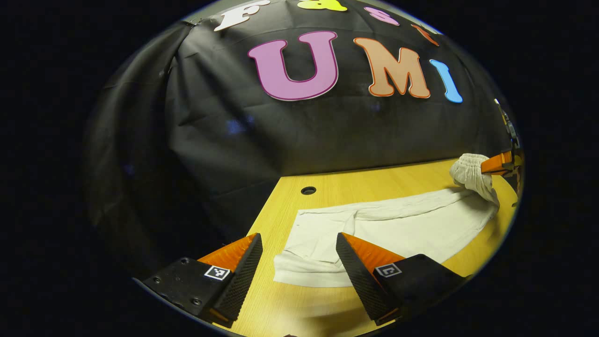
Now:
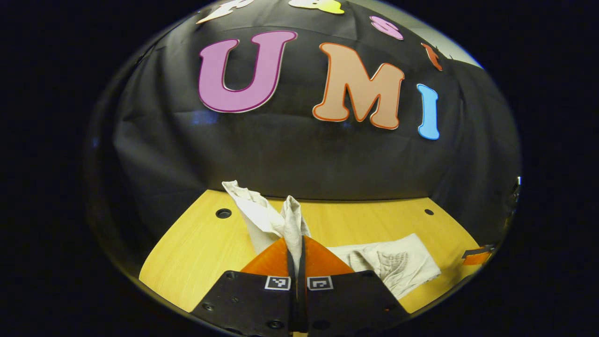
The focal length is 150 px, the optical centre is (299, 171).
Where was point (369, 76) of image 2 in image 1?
[396, 59]
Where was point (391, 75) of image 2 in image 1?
[410, 56]
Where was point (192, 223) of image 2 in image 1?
[281, 204]
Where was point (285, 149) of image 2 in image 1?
[354, 124]
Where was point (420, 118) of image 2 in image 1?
[443, 86]
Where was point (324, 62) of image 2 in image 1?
[362, 53]
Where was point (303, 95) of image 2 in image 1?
[355, 79]
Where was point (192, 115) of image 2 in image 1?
[263, 108]
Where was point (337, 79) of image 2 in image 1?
[377, 64]
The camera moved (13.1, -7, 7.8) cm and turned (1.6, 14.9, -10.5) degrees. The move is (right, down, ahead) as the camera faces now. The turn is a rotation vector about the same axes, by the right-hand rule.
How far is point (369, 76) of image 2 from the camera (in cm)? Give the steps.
Match in image 1: (396, 59)
Lens distortion: too large to triangulate
Estimated depth ≈ 34.2 cm
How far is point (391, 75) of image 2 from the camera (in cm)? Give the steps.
Match in image 1: (410, 56)
Lens distortion: too large to triangulate
Estimated depth ≈ 34.1 cm
